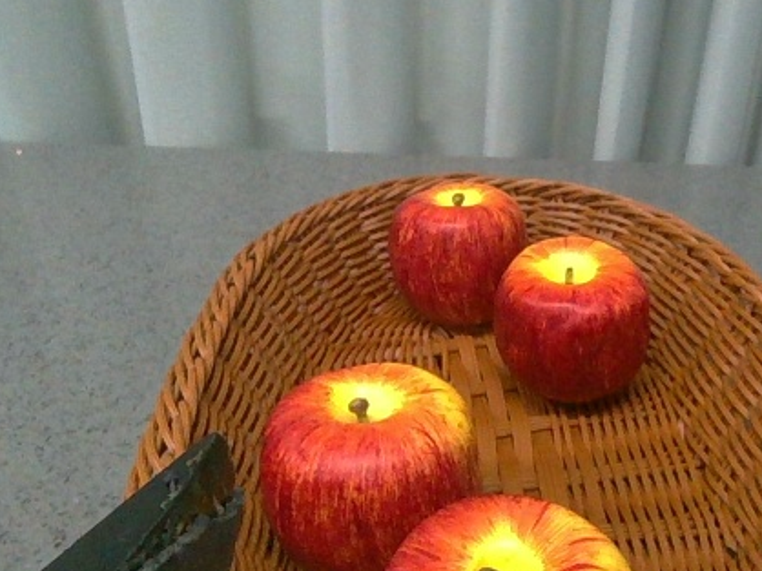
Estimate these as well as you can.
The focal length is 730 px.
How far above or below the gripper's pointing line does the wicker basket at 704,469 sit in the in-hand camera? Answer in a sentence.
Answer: You need 5.6 in down.
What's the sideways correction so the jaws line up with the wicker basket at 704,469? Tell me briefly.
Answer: From here, 3.6 in right.
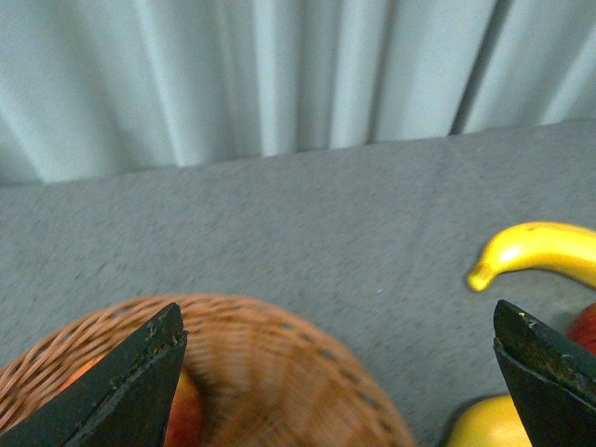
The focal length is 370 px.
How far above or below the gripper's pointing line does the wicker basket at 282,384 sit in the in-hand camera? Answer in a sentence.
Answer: You need 4.6 in down.
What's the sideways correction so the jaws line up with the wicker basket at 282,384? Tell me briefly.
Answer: From here, 0.7 in left.
